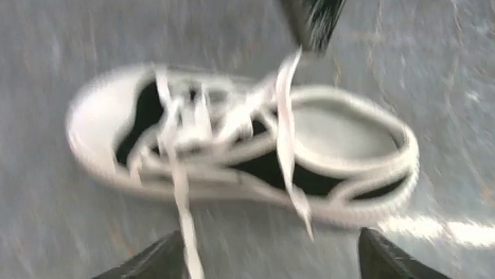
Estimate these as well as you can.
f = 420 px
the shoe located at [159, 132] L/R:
left
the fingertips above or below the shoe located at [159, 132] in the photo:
below
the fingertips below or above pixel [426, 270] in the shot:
above
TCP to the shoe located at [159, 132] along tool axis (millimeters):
122
